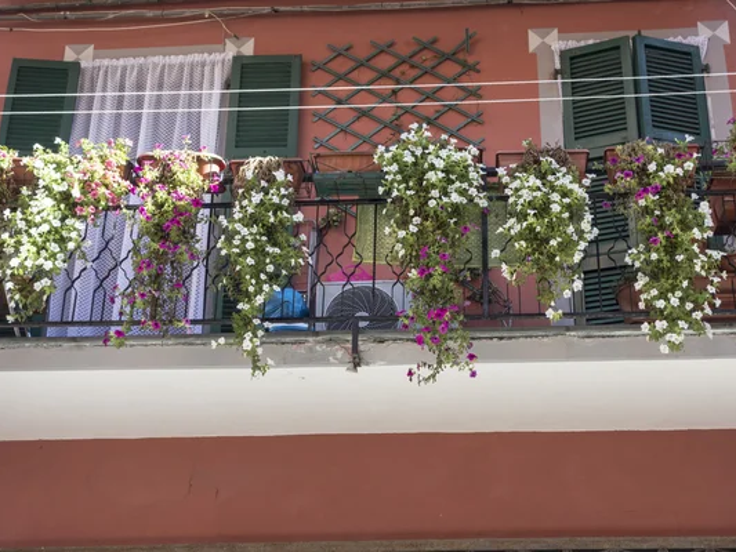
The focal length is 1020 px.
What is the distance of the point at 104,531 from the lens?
248 inches

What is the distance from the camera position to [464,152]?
577cm

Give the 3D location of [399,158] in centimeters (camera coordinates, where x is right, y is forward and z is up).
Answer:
(18, 571, 66)

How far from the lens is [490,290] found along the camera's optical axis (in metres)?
6.84

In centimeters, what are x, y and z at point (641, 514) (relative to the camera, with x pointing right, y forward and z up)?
(161, 601, -141)

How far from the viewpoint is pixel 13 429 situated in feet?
21.4

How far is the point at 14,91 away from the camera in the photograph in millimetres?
8115

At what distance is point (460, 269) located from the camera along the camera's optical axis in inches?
233

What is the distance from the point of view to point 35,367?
572cm

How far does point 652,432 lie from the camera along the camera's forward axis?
6.24m

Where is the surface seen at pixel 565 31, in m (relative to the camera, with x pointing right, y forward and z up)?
(1.54, 7.97, 1.91)

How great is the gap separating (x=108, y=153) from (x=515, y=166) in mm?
2325

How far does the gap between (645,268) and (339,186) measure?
1.95 meters

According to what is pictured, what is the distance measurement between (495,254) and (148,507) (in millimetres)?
2731

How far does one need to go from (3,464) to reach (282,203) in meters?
2.58

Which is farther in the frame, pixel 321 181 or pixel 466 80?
pixel 466 80

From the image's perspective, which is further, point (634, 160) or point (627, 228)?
point (627, 228)

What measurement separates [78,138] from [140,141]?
1.97 feet

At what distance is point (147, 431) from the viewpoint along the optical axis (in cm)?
649

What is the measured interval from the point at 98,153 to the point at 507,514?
319 cm
